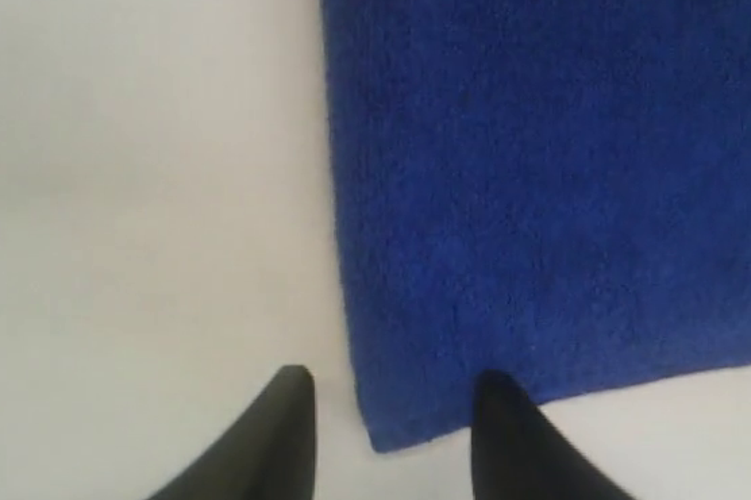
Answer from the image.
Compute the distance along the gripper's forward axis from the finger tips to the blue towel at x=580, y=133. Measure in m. 0.048
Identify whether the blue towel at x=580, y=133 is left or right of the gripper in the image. right
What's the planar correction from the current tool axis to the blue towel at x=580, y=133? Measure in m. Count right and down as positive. (0.043, -0.043)
